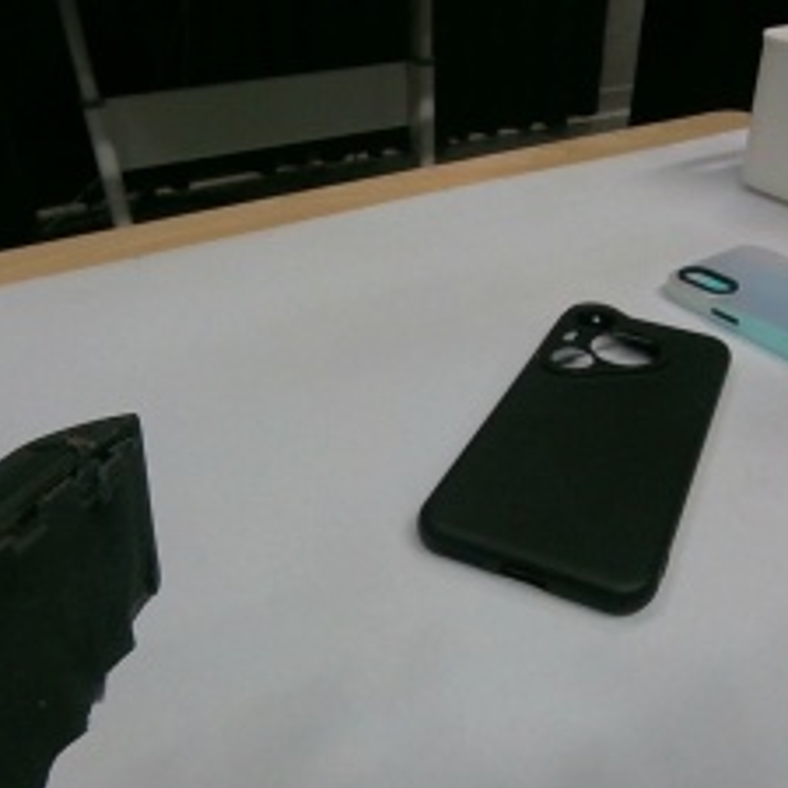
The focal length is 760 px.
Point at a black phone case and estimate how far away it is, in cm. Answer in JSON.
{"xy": [562, 495], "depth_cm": 24.8}
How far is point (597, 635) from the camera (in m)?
0.216
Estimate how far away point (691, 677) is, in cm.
20.5
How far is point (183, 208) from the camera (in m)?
2.021
